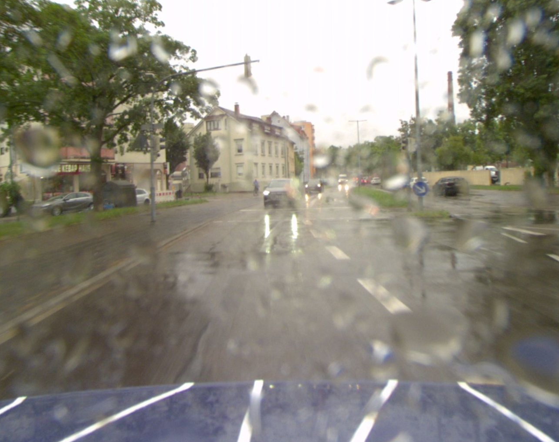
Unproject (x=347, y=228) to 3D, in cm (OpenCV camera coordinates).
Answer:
(221, 21, 1343)

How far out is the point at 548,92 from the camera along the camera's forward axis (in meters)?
26.2

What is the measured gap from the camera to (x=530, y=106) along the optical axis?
2737 cm

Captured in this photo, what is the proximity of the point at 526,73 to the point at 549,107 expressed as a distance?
2.56 m

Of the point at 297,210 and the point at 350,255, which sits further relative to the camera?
the point at 297,210

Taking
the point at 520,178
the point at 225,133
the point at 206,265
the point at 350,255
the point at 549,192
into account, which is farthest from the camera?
the point at 225,133

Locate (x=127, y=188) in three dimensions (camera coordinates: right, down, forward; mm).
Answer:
(-8516, -1848, 21511)

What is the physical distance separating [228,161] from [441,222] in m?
45.5

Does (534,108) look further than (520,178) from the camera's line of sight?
No

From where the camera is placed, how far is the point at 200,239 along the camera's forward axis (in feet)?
36.4

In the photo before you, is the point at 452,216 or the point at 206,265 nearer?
the point at 206,265

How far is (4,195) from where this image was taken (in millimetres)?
24197

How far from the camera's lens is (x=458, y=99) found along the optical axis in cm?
2903

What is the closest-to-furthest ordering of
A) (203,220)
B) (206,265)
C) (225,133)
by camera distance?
(206,265), (203,220), (225,133)

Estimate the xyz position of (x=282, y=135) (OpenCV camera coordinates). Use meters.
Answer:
(0.33, -14.77, 67.17)

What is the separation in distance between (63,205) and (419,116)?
64883 mm

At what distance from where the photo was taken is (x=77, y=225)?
1375 cm

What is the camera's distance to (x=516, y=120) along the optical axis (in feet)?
90.6

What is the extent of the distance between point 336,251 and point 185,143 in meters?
50.5

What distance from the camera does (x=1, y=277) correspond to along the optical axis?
22.5 feet

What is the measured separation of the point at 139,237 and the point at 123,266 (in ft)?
12.7

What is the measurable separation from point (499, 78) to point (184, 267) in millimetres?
26889

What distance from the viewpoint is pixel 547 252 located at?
28.6 meters
